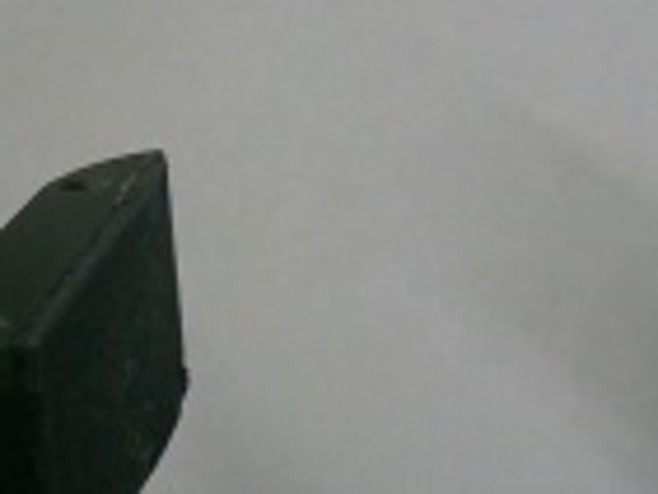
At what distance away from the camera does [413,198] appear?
17.0cm

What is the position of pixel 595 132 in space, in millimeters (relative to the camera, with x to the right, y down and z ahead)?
(43, -18, 161)

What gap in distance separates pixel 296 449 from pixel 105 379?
0.077 meters

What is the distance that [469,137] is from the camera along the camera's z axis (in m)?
0.171

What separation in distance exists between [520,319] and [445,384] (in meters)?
0.015

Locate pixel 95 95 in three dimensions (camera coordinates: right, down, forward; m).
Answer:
(-0.047, -0.031, 0.214)

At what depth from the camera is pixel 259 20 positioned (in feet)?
0.669

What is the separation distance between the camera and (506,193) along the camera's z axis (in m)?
0.163

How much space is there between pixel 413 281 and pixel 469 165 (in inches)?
0.87

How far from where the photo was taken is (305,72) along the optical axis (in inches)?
7.58

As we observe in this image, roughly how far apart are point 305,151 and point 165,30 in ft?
0.166

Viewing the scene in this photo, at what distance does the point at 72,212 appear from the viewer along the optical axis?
93 millimetres

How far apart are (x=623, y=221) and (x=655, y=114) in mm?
19

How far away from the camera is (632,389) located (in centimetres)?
14.0

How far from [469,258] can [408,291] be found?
11 mm

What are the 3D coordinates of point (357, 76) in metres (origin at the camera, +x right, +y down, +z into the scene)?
(0.006, -0.031, 0.187)

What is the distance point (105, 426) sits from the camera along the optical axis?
8.6cm

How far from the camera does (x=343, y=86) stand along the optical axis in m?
0.187
